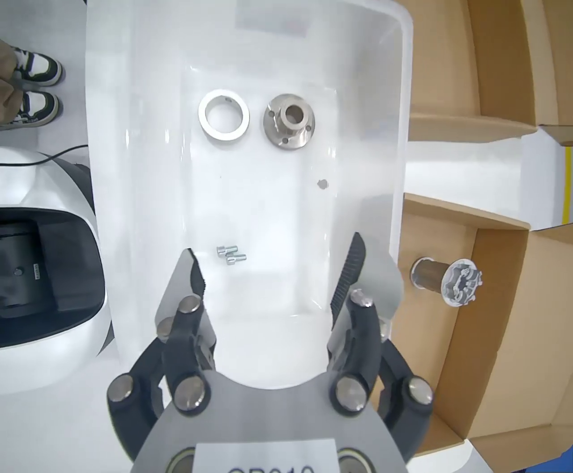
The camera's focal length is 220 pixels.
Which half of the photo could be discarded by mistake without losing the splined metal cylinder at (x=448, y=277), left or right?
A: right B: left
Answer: B: left
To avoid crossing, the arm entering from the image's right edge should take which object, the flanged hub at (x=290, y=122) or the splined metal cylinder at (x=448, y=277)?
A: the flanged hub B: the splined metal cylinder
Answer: B: the splined metal cylinder
